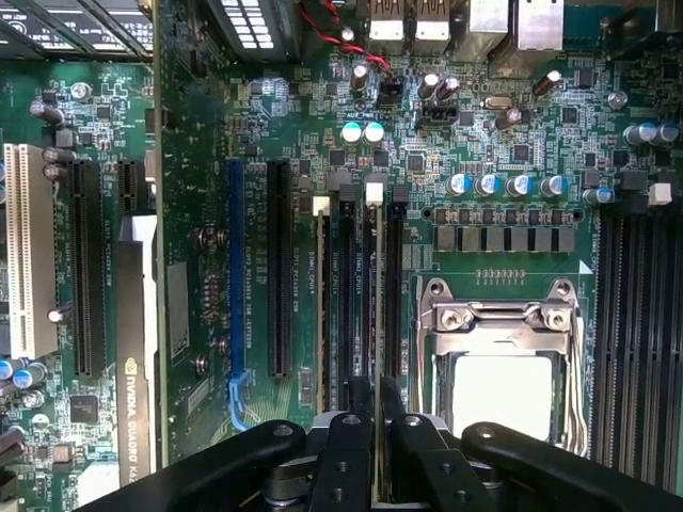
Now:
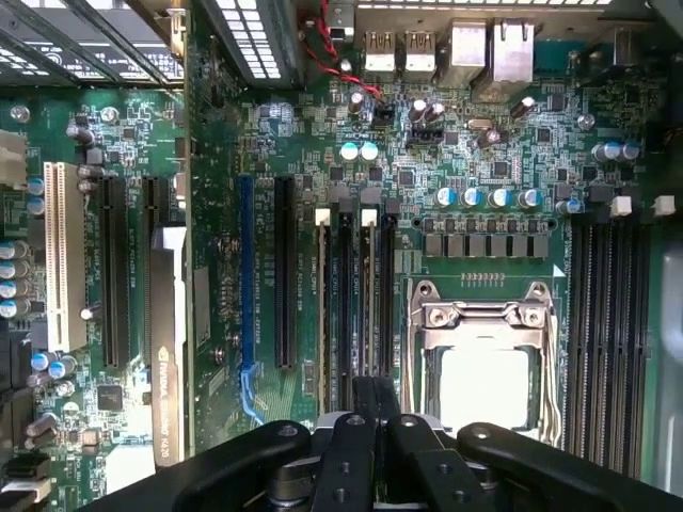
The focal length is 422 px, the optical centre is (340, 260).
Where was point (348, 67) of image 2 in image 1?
[350, 36]
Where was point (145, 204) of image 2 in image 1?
[121, 192]
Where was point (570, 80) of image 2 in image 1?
[600, 53]
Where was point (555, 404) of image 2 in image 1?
[580, 416]
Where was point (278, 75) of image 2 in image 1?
[270, 44]
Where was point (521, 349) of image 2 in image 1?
[543, 355]
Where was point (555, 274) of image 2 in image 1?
[581, 271]
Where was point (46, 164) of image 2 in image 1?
[6, 146]
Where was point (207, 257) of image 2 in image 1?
[185, 251]
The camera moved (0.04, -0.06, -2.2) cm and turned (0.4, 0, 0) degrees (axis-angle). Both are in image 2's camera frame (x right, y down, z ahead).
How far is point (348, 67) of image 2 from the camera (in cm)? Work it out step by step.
Match in image 1: (350, 36)
Lens distortion: small
Corrected for the turn = (350, 36) rotated by (-0.4, 0, 0) degrees = (350, 40)
Shift in y = 40 - 67 = -27 px
Pixels from centre = 40 - 260 = -220 px
Depth = (focal length * move down - pixels from centre * move ahead) / shift = (422 * (-0.06) - (-220) * (-2.2)) / (-27) = (-25.32 - 484) / (-27) = -509.32 / (-27) = 18.9 cm
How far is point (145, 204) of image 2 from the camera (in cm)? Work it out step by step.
Match in image 1: (121, 192)
Lens distortion: small
Corrected for the turn = (121, 192) rotated by (-0.4, 0, 0) degrees = (121, 195)
Shift in x = 121 - 145 = -24 px
Pixels from centre = 121 - 340 = -219 px
Depth = (focal length * move right - pixels from centre * move ahead) / shift = (422 * 0.04 - (-219) * (-2.2)) / (-24) = (16.88 - 481.8) / (-24) = -464.92 / (-24) = 19.4 cm
